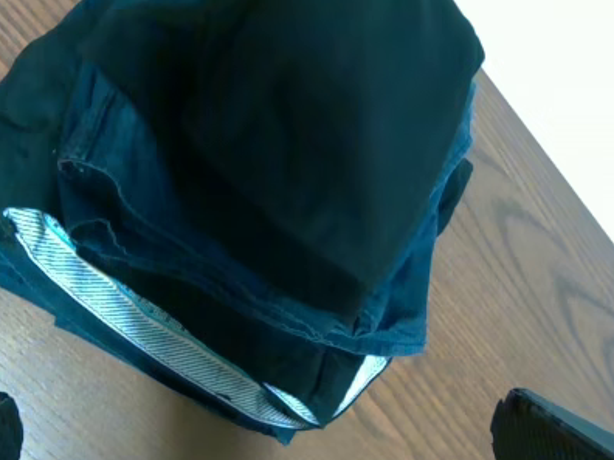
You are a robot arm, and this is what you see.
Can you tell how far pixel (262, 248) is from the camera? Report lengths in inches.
10.7 in
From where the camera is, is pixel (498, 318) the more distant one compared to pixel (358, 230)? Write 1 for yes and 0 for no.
1
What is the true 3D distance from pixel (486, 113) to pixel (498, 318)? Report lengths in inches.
7.9 in
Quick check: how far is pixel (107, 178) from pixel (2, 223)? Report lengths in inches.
2.1 in
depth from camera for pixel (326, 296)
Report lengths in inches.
11.5 in
